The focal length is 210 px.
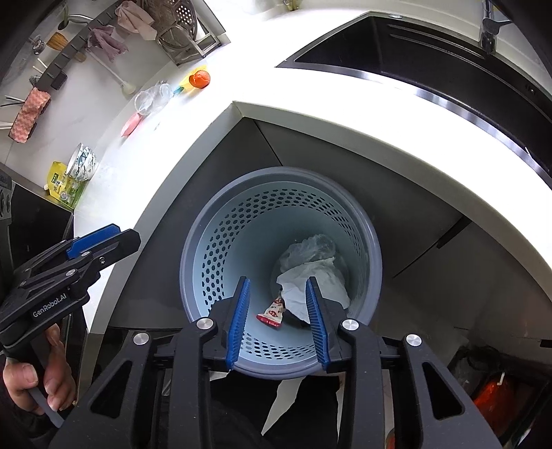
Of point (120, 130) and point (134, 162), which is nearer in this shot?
point (134, 162)

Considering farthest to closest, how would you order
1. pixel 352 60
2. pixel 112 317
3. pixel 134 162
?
1. pixel 134 162
2. pixel 112 317
3. pixel 352 60

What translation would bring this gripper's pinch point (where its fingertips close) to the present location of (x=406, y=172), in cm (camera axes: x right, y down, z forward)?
(12.4, -9.7, 4.3)

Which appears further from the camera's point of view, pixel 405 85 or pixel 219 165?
pixel 219 165

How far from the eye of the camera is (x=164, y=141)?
305 mm

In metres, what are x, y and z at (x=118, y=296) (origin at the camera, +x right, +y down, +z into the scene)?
(-0.277, 0.106, 0.282)

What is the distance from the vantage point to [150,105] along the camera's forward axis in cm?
37.9

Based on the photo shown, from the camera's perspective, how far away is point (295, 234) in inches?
17.35

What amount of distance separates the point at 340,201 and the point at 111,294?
0.383 m

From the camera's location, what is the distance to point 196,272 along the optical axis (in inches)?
11.87

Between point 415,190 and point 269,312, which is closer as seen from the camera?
point 415,190

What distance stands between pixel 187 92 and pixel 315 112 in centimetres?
34.2

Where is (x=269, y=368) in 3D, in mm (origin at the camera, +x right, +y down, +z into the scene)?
(-9, 153, 209)

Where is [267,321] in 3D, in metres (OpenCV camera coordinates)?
(-0.017, 0.157, 0.368)

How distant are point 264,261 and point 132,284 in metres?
0.282

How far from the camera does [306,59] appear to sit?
0.268 meters

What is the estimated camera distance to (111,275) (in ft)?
0.839

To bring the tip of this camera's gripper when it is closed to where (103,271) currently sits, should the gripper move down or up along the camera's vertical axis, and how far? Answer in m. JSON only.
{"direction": "down", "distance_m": 0.025}

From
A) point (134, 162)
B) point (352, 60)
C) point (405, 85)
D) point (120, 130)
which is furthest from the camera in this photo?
point (120, 130)

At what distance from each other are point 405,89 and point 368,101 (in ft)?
0.186

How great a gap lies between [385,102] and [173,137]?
1.031 feet

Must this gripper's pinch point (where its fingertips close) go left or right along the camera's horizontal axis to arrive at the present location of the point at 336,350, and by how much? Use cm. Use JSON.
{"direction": "right", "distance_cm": 2.1}

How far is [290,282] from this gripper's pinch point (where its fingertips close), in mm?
257

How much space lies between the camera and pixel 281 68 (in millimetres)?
258

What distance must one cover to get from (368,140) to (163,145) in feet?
1.038

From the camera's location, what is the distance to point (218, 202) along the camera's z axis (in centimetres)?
29.7

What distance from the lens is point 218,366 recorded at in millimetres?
64
